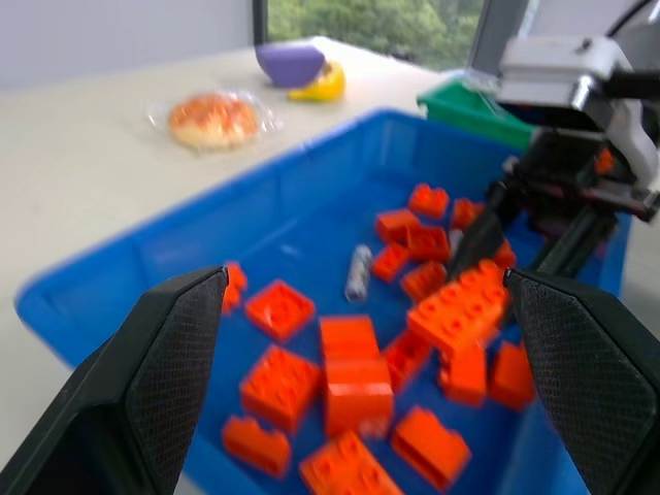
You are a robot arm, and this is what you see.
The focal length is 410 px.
The estimated width of the orange brick at pixel x=281, y=387 is 1.3 in.
Looking through the camera, the orange brick at pixel x=281, y=387 is about 8.0 in away.
